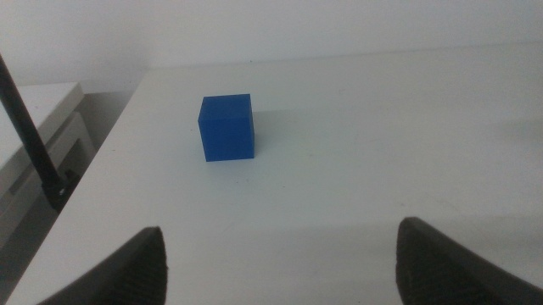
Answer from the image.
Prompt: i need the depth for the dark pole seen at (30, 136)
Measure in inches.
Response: The dark pole seen at (30, 136) sits about 15.5 in away.

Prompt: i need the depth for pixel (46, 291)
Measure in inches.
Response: Pixel (46, 291) sits about 10.9 in away.

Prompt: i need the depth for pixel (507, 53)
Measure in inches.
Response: Pixel (507, 53) sits about 22.7 in away.

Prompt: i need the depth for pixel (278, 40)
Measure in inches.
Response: Pixel (278, 40) sits about 23.1 in away.

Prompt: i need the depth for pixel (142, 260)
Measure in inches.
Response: Pixel (142, 260) sits about 4.0 in away.

